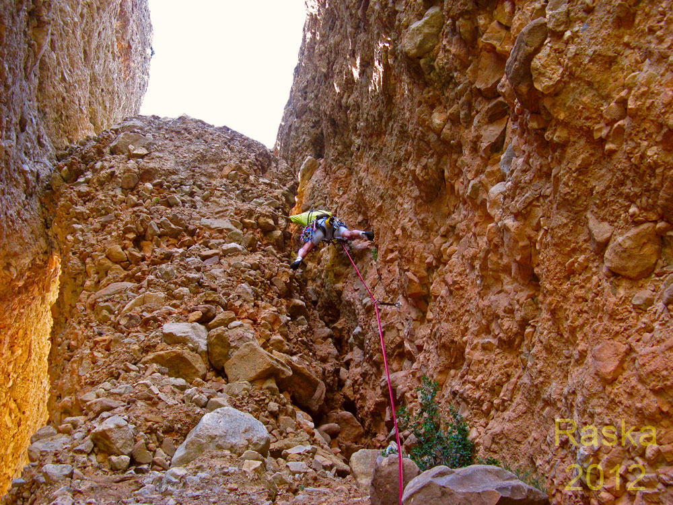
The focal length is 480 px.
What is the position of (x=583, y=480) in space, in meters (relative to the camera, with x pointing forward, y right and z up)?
(2.77, 1.43, -1.32)

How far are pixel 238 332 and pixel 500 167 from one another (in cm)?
352

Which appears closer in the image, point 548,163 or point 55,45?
point 548,163

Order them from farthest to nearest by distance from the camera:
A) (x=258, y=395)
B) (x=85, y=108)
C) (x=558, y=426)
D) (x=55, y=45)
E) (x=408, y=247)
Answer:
1. (x=85, y=108)
2. (x=55, y=45)
3. (x=408, y=247)
4. (x=258, y=395)
5. (x=558, y=426)

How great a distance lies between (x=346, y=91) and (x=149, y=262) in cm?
460

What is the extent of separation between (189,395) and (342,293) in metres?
3.71

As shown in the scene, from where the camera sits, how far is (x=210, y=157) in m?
9.92

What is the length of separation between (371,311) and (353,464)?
2.76m

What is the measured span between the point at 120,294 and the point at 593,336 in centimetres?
584

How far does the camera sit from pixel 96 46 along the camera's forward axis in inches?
462

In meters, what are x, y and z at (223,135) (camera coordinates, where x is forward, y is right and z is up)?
(10.95, -2.58, 2.69)

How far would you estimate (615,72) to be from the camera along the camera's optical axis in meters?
2.87

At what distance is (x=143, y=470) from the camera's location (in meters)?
4.01

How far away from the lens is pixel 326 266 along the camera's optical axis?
338 inches

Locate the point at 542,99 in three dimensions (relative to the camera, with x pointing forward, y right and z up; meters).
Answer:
(3.39, 1.46, 1.09)

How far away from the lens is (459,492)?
9.39 feet

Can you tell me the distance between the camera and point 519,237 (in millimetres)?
3766

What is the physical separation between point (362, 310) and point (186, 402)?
3238 mm

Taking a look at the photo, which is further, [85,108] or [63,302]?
[85,108]

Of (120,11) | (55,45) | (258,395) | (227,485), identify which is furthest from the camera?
(120,11)

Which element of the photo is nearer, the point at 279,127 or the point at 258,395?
the point at 258,395

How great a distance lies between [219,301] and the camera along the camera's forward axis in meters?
6.34

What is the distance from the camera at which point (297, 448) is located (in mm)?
4762
